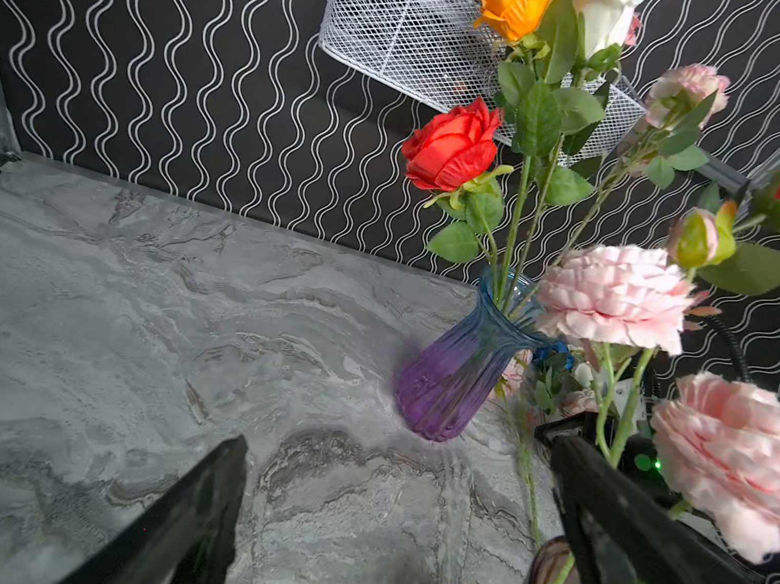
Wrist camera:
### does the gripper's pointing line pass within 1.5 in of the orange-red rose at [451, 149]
No

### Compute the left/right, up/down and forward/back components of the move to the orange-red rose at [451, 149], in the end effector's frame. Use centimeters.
3.4 cm right / 4.5 cm up / 20.4 cm forward

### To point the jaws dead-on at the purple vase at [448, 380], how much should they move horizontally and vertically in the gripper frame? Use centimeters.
5.2 cm right / 21.4 cm down

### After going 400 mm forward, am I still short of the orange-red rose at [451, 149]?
No

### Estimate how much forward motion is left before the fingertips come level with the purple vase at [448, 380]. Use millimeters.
253 mm

